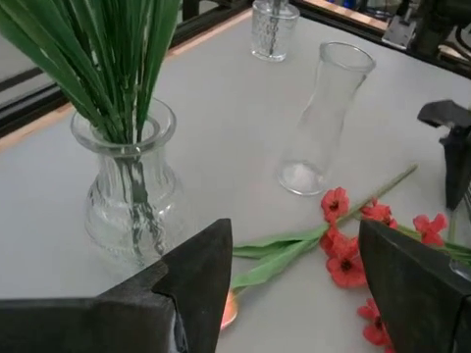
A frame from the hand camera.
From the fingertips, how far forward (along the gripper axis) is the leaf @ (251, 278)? around 0.112 m
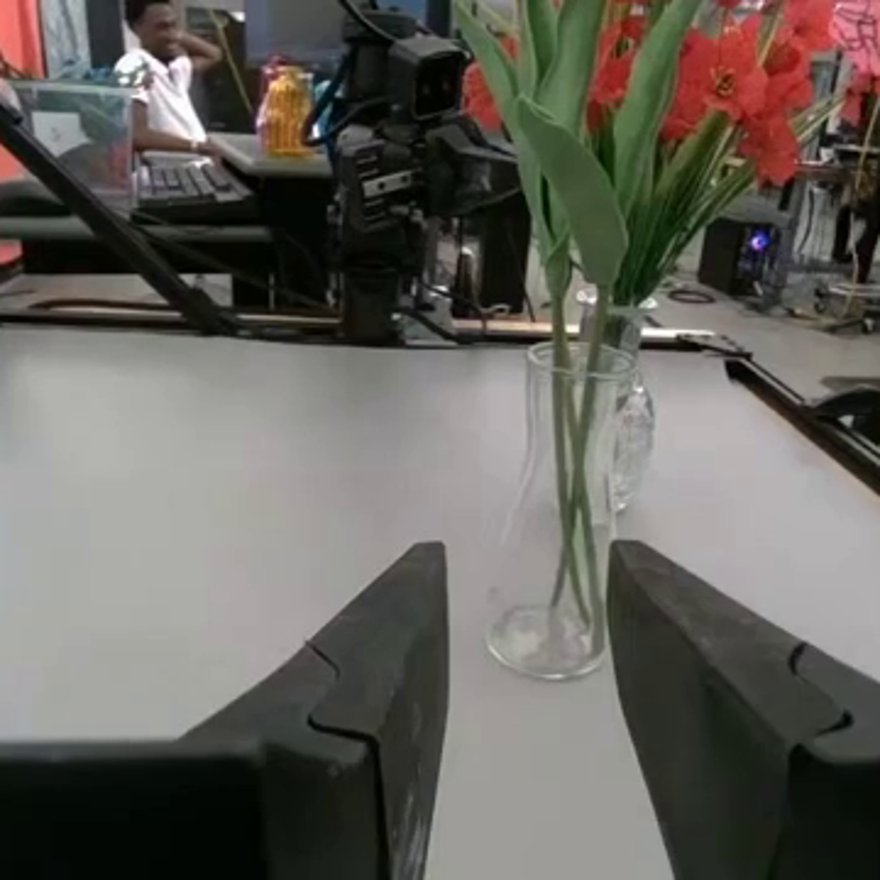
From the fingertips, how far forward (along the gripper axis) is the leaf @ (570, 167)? around 0.170 m
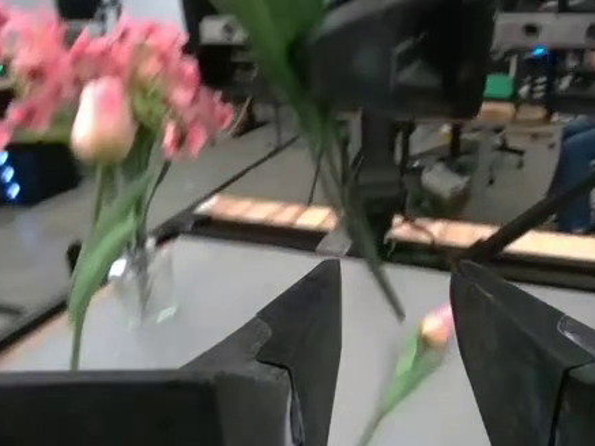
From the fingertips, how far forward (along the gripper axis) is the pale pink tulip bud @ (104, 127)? around 0.156 m
